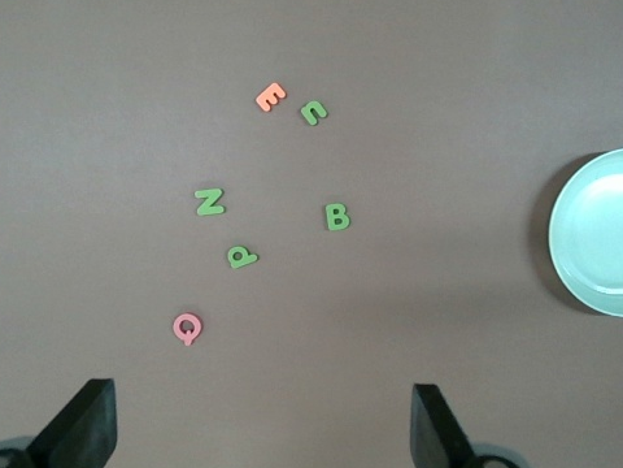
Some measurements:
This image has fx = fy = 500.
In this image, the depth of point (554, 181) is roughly 60.9cm.
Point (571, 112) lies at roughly 60.2cm from the camera.
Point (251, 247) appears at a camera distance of 60.3cm.
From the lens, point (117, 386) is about 61.5cm away.
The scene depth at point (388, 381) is 62.5cm.
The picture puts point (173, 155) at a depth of 59.0cm.
